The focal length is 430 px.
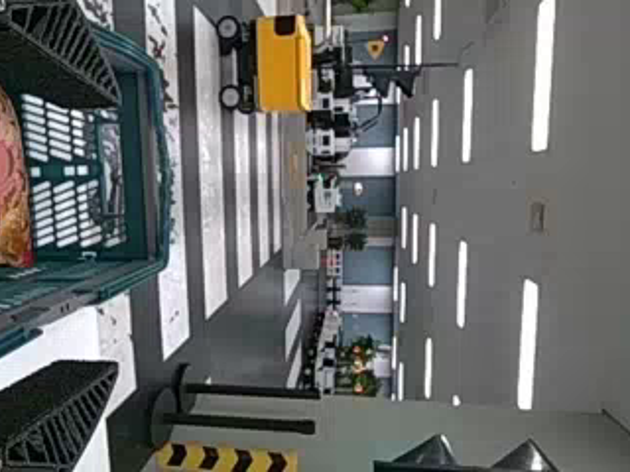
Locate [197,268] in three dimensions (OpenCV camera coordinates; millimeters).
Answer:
(-833, 230, 2974)

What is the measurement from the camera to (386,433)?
2588mm

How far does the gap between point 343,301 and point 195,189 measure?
1253.6 centimetres

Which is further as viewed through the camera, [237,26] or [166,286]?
[237,26]

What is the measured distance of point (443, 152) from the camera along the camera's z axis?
7.636 metres

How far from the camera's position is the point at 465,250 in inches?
244.78

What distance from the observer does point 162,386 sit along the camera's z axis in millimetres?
2416

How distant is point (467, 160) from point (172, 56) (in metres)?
4.705

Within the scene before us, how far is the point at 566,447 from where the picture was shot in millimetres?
2481

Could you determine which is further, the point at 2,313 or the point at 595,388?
the point at 595,388

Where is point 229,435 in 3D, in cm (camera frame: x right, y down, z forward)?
(-50.8, 118.1, 248.3)

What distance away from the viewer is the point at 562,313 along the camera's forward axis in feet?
11.246

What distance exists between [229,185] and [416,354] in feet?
25.855

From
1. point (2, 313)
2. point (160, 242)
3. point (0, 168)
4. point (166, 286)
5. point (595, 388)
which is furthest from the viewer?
point (595, 388)

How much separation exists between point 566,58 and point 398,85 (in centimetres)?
285.4

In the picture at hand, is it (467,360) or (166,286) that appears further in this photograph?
(467,360)

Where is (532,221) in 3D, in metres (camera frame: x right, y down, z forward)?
(1.914, -0.132, 3.923)

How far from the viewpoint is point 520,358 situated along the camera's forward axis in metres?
4.137

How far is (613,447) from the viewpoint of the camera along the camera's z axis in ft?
8.146

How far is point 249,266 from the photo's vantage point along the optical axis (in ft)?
14.595

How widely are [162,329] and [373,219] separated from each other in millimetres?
12492

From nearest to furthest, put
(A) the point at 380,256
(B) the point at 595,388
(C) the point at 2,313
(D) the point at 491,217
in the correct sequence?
(C) the point at 2,313 < (B) the point at 595,388 < (D) the point at 491,217 < (A) the point at 380,256

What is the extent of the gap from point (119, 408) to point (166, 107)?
5.563ft
